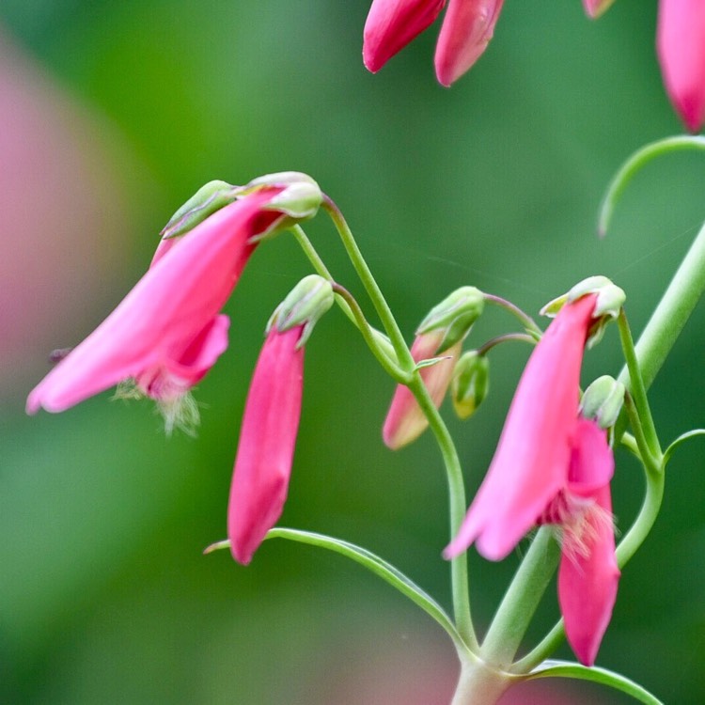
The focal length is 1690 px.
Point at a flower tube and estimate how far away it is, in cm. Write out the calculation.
Pixel: (171, 310)
Edge pixels: (34, 412), (301, 175)
Span in the image = sqrt((301 - 34)^2 + (412 - 175)^2) = 357 px
Actual span: about 3.0 cm
Depth = focal length * actual span / span in the image = 1690 * 3.0 / 357 = 14.2 cm
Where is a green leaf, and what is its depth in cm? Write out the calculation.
Pixel: (372, 567)
Edge pixels: (212, 544), (466, 648)
Span in the image = sqrt((466 - 212)^2 + (648 - 544)^2) = 274 px
Actual span: about 2.6 cm
Depth = focal length * actual span / span in the image = 1690 * 2.6 / 274 = 16.0 cm
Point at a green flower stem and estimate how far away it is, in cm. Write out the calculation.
Pixel: (431, 418)
Edge pixels: (326, 196), (477, 648)
Span in the image = sqrt((477 - 326)^2 + (648 - 196)^2) = 477 px
Actual span: about 4.4 cm
Depth = focal length * actual span / span in the image = 1690 * 4.4 / 477 = 15.6 cm
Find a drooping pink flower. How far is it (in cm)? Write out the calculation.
Pixel: (532, 439)
Edge pixels: (487, 557), (588, 294)
Span in the image = sqrt((588 - 487)^2 + (557 - 294)^2) = 282 px
Actual span: about 2.2 cm
Depth = focal length * actual span / span in the image = 1690 * 2.2 / 282 = 13.2 cm
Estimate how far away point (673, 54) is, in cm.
12.1
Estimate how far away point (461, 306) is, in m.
0.175
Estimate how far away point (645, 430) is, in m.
0.152
